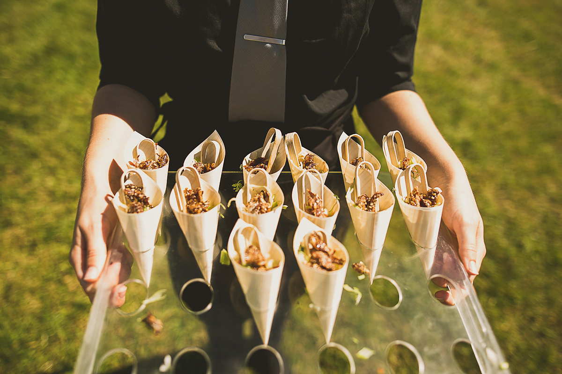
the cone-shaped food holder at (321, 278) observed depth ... 14.7 in
